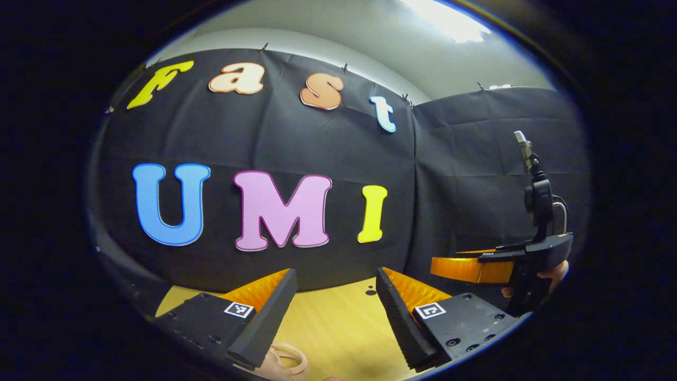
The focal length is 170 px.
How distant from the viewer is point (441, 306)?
0.063 m

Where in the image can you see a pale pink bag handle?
(287, 362)

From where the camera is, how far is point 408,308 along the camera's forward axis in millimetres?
76

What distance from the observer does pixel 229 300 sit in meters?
0.072

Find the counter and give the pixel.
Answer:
[338, 327]
